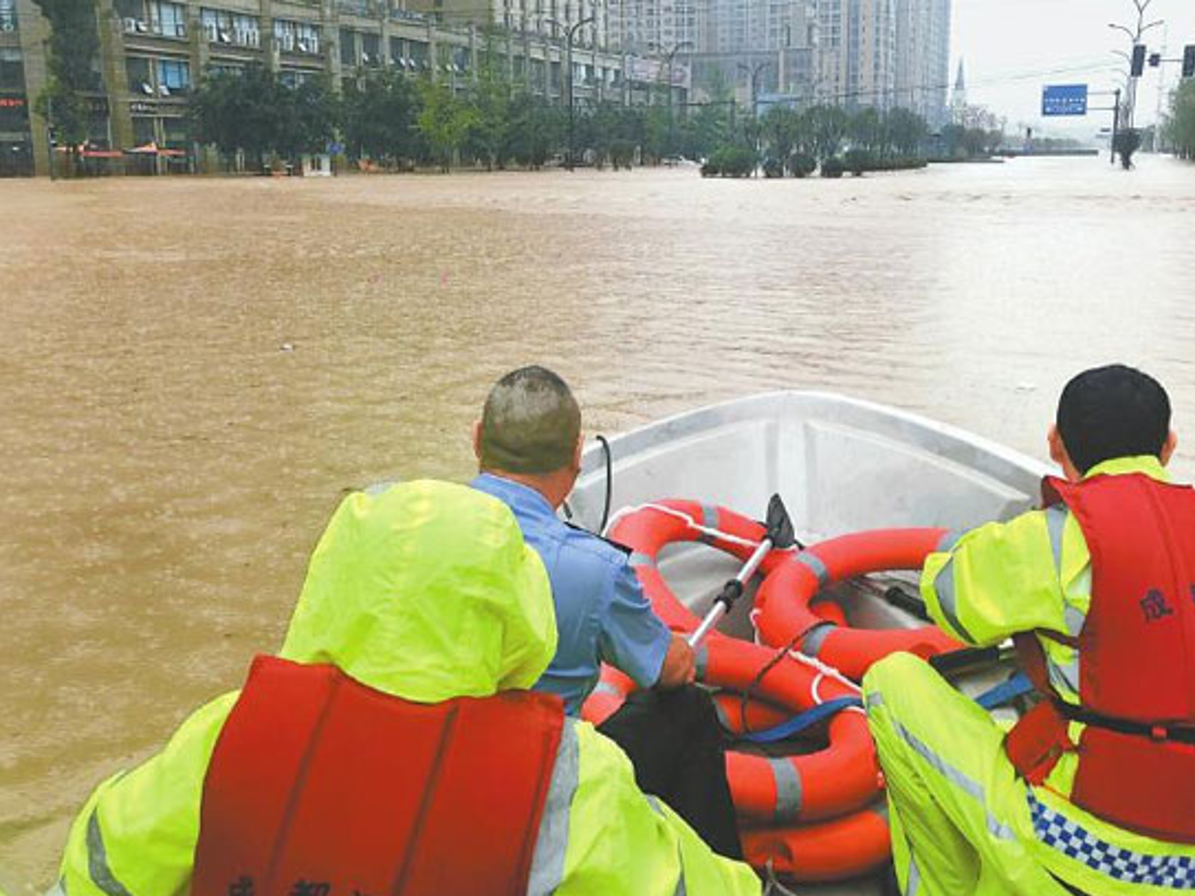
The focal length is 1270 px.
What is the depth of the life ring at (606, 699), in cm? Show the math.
Opposite edges: (621, 672), (595, 725)
Actual span ~ 13.9 cm
Apparent span = sqrt((621 - 595)**2 + (725 - 672)**2) = 59 px
Depth = focal length * actual span / apparent span = 1270 * 13.9 / 59 = 299.2 cm
